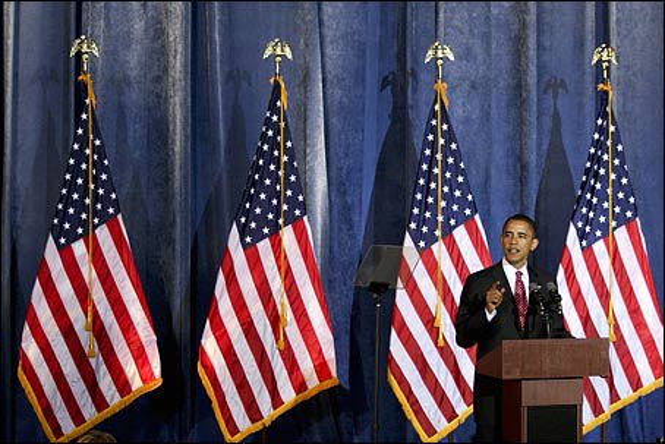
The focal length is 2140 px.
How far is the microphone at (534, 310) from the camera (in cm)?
1107.0
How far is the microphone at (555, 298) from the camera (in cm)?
1045.3
